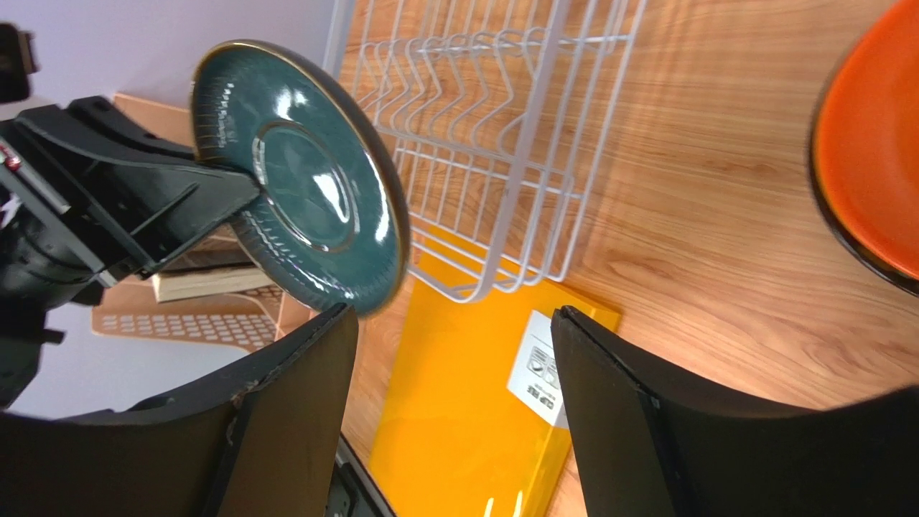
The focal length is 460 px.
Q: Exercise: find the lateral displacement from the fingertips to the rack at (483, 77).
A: right 1.1 in
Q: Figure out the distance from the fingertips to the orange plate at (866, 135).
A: 8.5 in
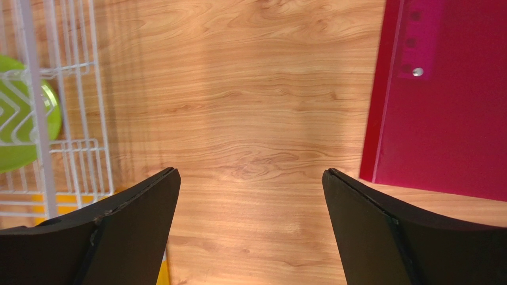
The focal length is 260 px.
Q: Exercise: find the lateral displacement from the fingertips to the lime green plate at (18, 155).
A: left 12.0 in
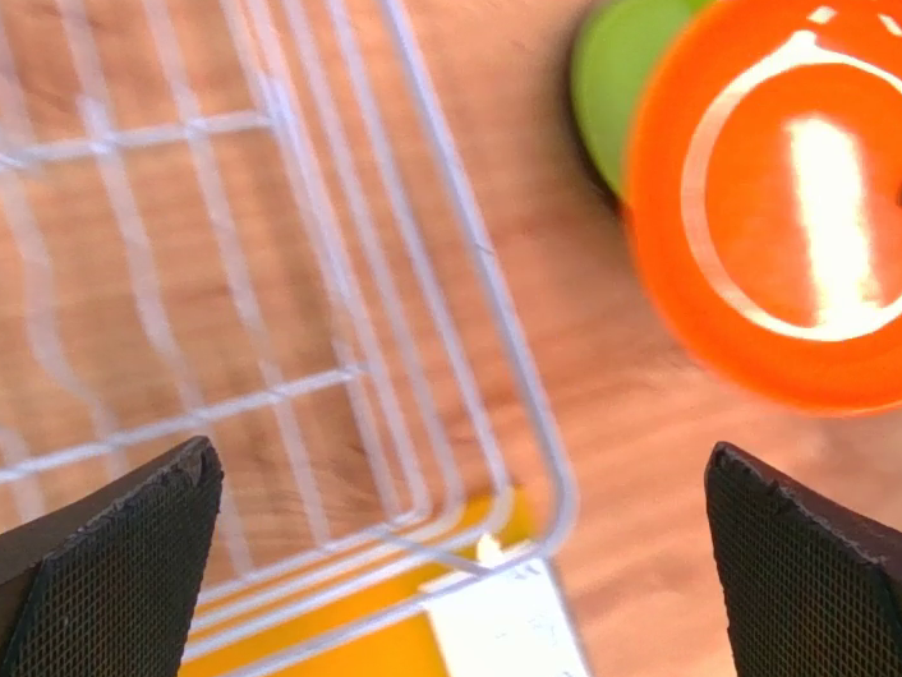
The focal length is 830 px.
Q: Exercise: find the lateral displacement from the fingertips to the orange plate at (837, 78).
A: right 5.0 in
